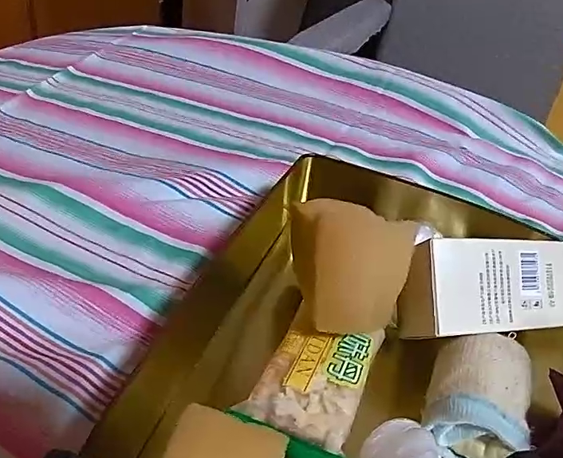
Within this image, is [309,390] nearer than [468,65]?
Yes

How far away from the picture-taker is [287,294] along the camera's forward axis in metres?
0.29

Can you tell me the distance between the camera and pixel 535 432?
0.734 feet

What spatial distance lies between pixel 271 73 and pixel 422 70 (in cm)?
56.3

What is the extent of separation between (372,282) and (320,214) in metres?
0.04

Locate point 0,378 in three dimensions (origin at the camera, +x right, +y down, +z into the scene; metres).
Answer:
(-0.149, 0.073, 0.218)

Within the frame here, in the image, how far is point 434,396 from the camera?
0.682ft

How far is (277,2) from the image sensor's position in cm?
133.0

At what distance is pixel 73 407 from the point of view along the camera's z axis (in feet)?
0.70

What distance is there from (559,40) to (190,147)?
2.646ft

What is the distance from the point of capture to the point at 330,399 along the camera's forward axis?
21.0 centimetres

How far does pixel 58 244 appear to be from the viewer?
0.975 feet

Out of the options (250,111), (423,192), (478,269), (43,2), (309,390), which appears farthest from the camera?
(43,2)

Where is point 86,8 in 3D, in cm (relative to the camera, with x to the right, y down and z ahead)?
(-36.8, -43.6, 82.2)

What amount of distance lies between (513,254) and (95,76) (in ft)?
1.49

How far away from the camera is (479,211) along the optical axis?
300 mm

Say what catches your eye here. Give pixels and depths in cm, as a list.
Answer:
- snack packet [321, 381]: 21.6 cm
- white carton [494, 288]: 23.8 cm
- gold tin tray [166, 389]: 21.2 cm
- rolled sock [477, 398]: 19.4 cm
- striped tablecloth [14, 197]: 32.7 cm
